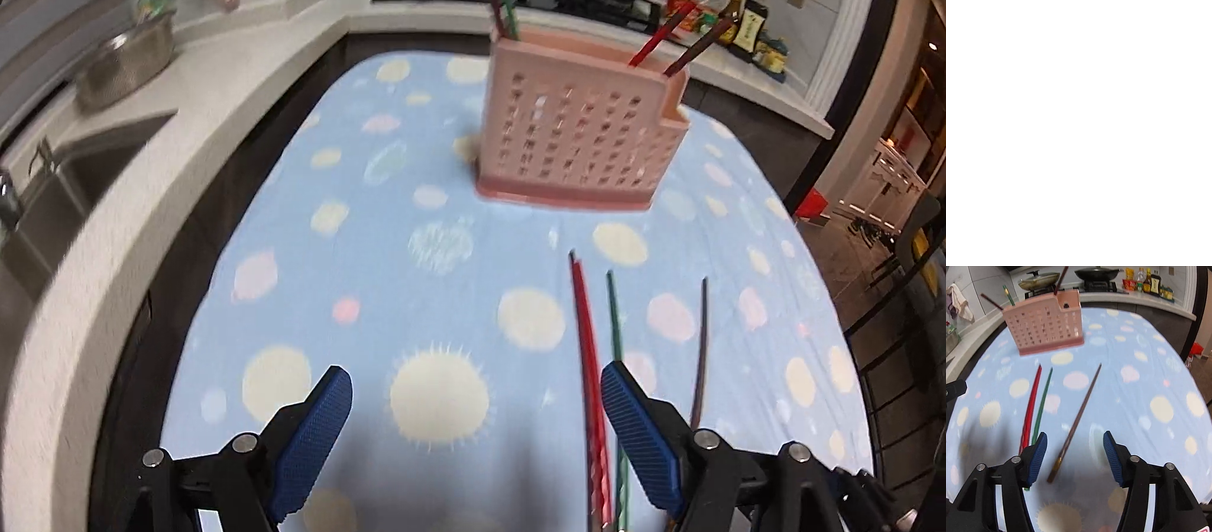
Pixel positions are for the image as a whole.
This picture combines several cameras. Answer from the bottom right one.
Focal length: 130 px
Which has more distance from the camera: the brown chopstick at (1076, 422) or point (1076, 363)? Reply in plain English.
Point (1076, 363), I'd say.
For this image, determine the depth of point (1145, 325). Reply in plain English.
I'd estimate 388 millimetres.
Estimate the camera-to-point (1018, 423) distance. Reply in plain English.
Looks like 203 millimetres.
